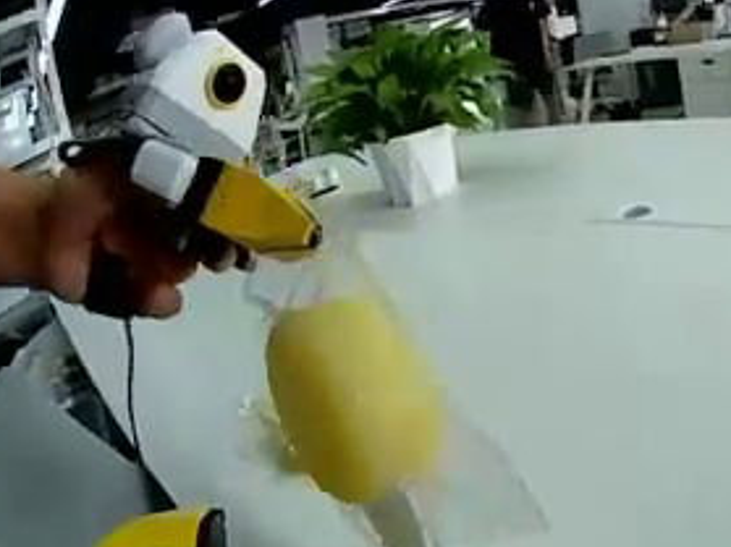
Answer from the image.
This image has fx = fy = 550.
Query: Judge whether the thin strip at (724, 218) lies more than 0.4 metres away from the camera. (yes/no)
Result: yes
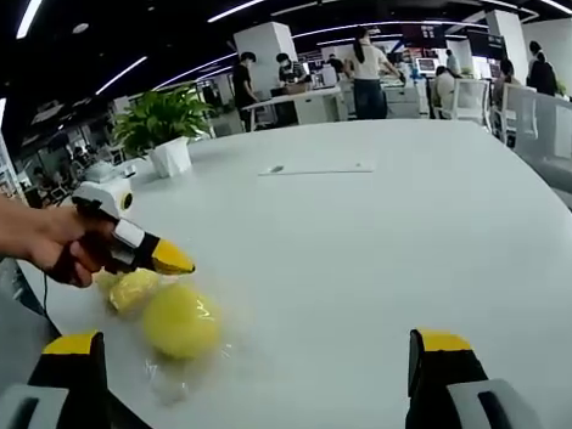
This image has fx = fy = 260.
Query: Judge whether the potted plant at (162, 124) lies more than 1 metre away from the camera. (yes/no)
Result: no
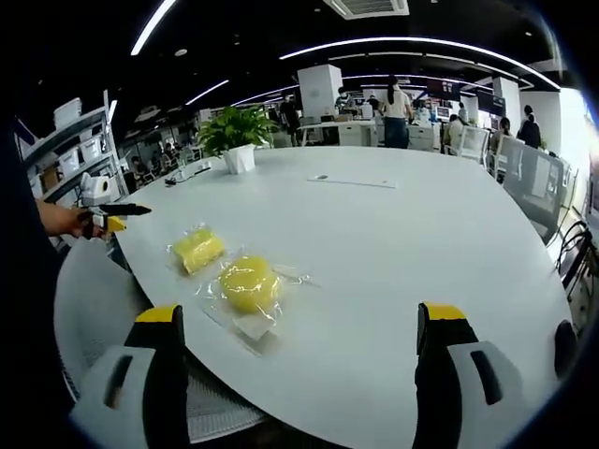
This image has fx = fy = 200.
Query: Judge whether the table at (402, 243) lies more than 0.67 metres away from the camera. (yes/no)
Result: no
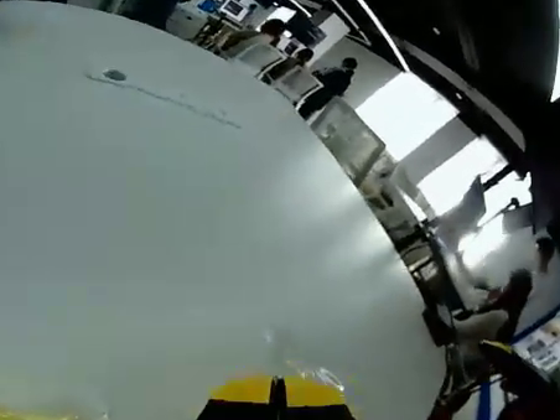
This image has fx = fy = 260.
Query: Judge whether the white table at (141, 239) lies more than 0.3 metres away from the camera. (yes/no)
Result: no
